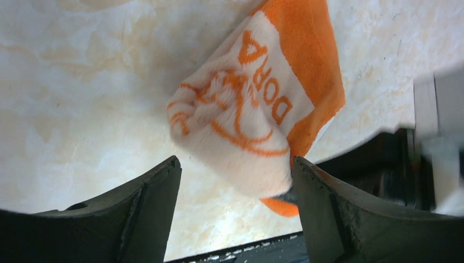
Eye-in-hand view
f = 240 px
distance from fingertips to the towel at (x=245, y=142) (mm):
35
